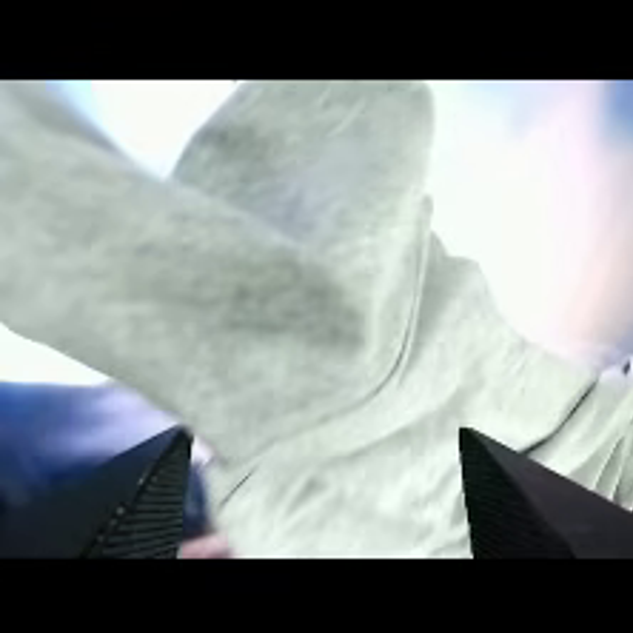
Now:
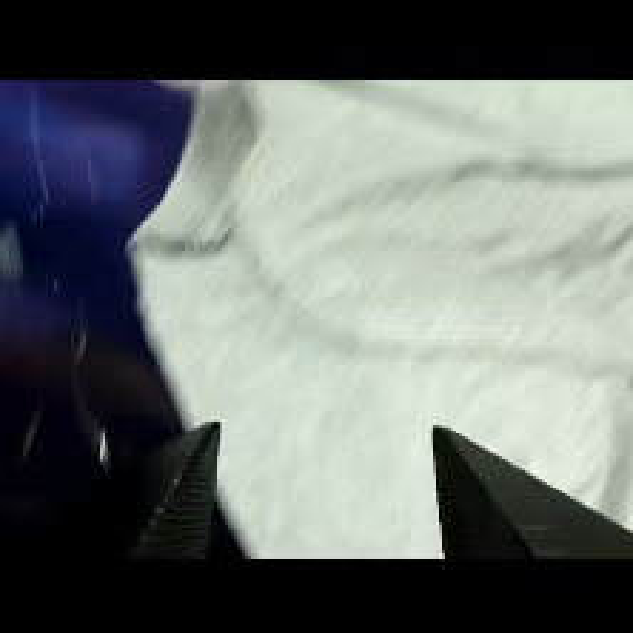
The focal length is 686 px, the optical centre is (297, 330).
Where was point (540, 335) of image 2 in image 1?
[194, 226]
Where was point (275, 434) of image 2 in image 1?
out of view
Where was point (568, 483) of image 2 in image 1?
[241, 430]
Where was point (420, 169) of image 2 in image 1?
out of view
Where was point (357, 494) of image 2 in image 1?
out of view
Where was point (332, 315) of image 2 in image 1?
out of view
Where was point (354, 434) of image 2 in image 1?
out of view
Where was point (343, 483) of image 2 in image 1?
out of view
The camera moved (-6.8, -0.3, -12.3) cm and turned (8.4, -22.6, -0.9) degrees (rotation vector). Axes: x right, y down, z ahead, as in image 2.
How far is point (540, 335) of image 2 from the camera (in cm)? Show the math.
Same point in image 1: (194, 226)
Lens distortion: small
Corrected for the turn = (194, 226) rotated by (-8.4, 22.6, 0.9) degrees = (470, 328)
Shift in x = 470 - 540 = -70 px
Pixels from centre = 470 - 297 = 173 px
Depth = (focal length * move right - pixels from centre * move ahead) / shift = (686 * (-6.8) - 173 * (-12.3)) / (-70) = (-4664.8 - (-2127.9)) / (-70) = -2536.9 / (-70) = 36.2 cm
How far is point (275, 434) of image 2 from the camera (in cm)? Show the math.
Same point in image 1: out of view, so can't triangulate
Depth ~ 32.2 cm
